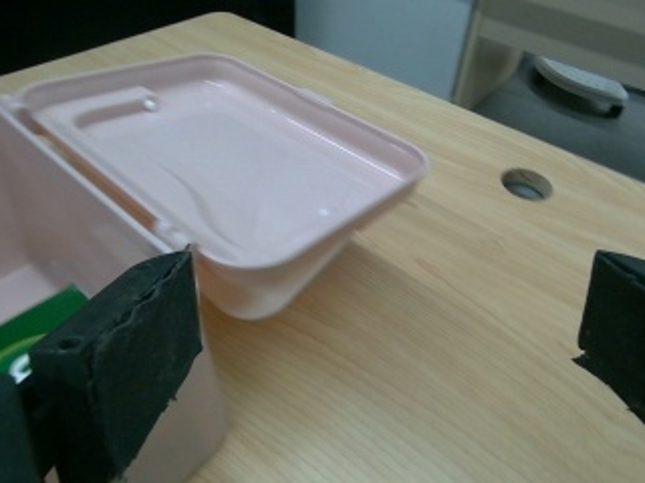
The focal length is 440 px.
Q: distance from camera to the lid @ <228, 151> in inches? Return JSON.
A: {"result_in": 11.7}
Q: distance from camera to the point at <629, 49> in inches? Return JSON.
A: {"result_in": 41.2}
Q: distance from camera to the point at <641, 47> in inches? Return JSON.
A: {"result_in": 40.5}
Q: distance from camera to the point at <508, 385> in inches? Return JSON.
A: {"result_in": 10.7}
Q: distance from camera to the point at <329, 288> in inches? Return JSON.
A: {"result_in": 12.8}
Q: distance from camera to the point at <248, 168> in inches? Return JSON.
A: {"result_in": 11.2}
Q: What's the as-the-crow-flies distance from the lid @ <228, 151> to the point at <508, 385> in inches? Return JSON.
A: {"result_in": 9.4}
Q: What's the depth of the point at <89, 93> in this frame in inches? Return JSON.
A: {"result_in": 12.4}
